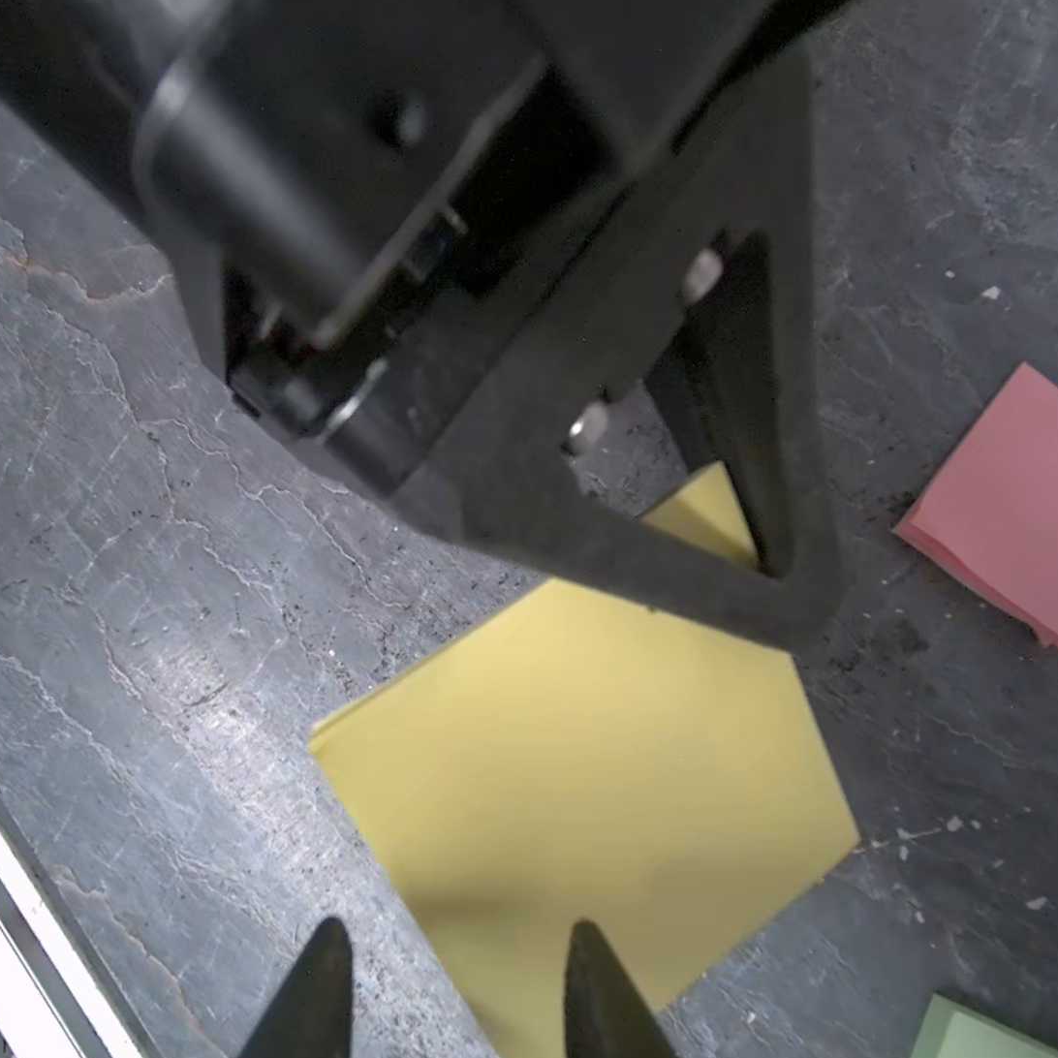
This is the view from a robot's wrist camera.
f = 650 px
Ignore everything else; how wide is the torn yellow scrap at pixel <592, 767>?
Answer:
About 7.6cm
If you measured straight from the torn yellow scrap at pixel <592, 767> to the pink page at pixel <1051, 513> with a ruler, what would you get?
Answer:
About 23.9cm
